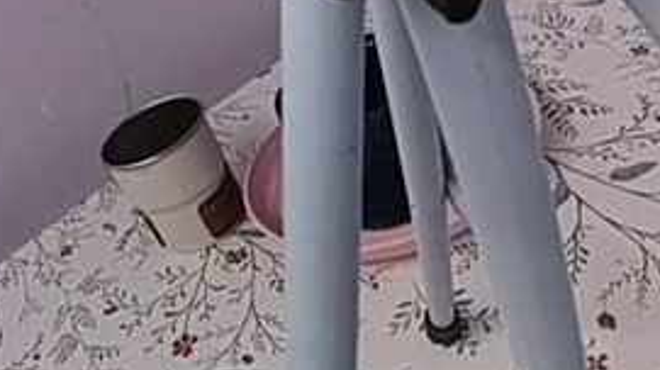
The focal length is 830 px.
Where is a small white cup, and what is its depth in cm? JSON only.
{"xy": [164, 159], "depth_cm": 50.7}
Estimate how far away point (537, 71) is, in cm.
57.9
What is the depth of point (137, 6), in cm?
72.0
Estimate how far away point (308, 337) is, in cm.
14.5
